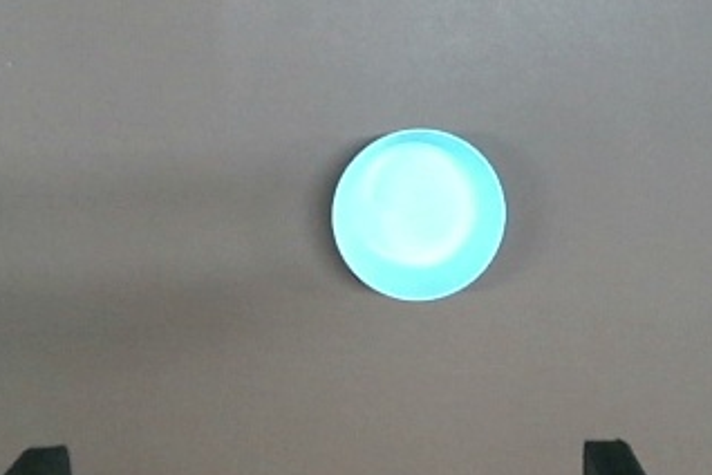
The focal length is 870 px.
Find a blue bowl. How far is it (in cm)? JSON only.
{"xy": [417, 211], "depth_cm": 62.1}
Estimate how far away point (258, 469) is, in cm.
63.4
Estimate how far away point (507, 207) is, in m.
0.634
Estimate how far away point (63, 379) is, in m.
0.618
